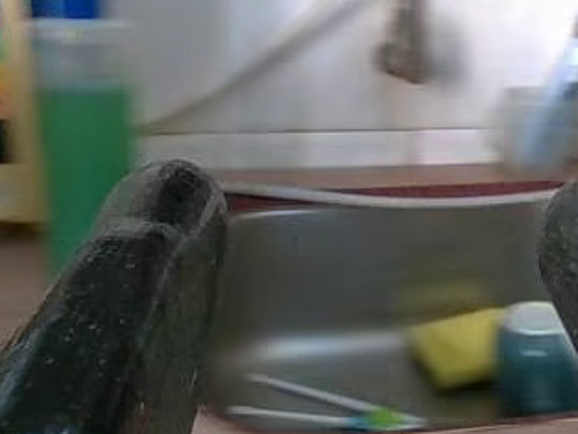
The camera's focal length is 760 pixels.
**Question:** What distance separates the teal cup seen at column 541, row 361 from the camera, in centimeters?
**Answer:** ~56.2 centimeters

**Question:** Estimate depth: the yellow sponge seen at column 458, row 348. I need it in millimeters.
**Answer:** ~665 millimeters

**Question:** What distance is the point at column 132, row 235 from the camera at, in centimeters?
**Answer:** ~7.8 centimeters

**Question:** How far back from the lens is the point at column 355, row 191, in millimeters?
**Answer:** ~678 millimeters

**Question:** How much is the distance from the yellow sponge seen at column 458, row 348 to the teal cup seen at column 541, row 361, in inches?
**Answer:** ~4.3 inches

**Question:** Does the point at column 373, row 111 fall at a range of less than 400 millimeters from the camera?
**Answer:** no

